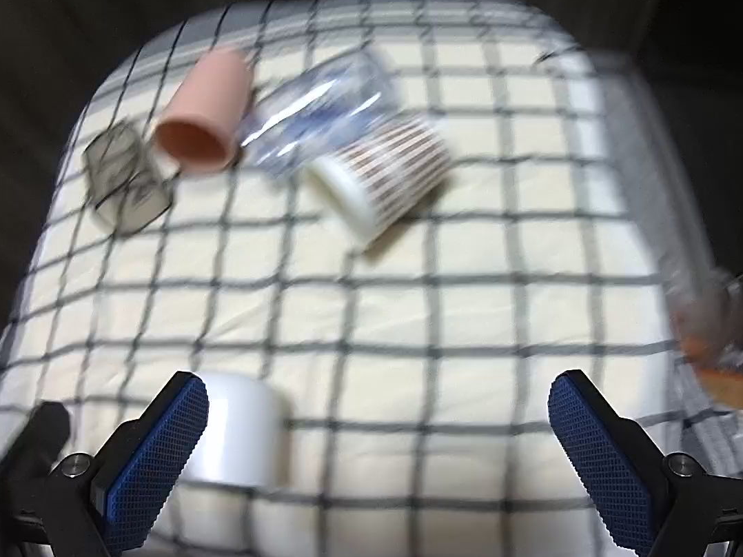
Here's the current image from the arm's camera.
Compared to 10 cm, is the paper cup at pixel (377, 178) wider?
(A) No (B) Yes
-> A
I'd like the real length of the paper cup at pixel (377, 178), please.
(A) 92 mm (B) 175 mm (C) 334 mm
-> A
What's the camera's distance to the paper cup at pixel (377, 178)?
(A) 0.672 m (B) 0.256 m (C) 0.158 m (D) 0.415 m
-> B
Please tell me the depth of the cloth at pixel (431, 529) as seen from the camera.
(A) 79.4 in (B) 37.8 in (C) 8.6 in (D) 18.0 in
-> C
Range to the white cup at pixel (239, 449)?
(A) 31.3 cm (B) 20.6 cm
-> B
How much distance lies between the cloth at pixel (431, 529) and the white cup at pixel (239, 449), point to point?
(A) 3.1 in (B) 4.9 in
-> B
